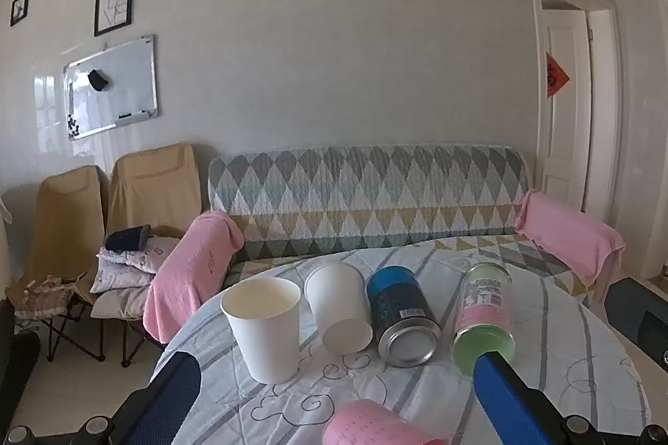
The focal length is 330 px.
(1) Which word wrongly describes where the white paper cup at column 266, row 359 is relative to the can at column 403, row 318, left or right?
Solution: right
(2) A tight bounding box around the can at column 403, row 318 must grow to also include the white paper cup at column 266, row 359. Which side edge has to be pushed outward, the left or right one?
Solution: left
